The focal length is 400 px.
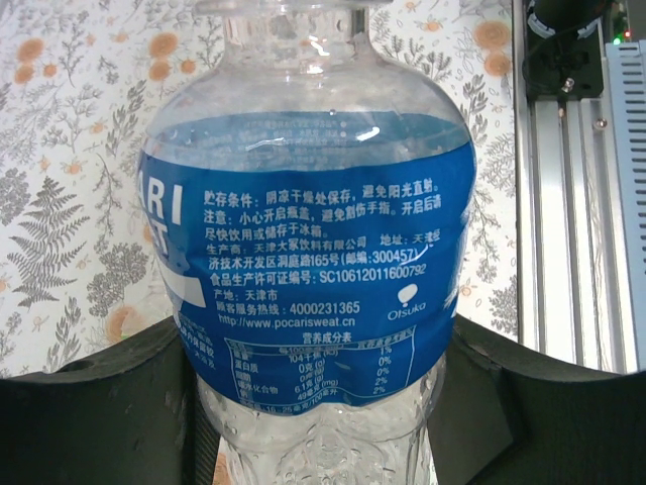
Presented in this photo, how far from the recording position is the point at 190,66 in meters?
0.494

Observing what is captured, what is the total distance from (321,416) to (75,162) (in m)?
0.516

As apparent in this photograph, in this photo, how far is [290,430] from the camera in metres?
0.080

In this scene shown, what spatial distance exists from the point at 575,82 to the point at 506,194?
5.50 inches

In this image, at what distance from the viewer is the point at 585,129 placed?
1.284 feet

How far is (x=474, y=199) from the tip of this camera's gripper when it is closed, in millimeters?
288

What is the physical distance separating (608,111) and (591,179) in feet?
0.255

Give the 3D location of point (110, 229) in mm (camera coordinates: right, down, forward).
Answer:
(-234, -15, 441)

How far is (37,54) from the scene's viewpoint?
54.2 cm

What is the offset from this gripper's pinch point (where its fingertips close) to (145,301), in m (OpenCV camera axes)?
(-0.181, 0.042, 0.260)

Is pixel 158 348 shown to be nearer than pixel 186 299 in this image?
No

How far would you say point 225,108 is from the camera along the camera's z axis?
0.205ft

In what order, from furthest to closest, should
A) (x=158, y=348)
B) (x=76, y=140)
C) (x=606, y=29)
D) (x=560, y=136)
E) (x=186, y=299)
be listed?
(x=76, y=140), (x=606, y=29), (x=560, y=136), (x=158, y=348), (x=186, y=299)

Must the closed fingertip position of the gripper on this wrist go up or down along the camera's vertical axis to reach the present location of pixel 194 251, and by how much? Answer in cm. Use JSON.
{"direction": "up", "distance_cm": 1.8}

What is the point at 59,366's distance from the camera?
0.403 m

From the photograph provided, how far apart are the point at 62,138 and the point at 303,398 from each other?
1.817 ft

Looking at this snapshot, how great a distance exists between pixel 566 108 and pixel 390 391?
0.443 metres

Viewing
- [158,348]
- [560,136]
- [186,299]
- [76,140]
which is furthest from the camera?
[76,140]

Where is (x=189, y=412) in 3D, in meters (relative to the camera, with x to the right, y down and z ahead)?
(-0.032, 0.042, 0.098)

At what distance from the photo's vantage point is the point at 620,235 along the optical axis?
1.174ft

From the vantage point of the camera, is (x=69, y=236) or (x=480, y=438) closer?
(x=480, y=438)

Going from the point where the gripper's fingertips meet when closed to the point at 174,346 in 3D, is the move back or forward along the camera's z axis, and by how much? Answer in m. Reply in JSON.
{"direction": "back", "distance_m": 0.059}

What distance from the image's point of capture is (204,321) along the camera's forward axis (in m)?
0.063

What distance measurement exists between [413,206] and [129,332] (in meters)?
0.415

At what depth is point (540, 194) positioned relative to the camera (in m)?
0.380

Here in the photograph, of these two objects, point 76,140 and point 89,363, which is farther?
point 76,140

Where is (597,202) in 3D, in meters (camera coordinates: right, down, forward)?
(0.262, -0.038, 0.370)
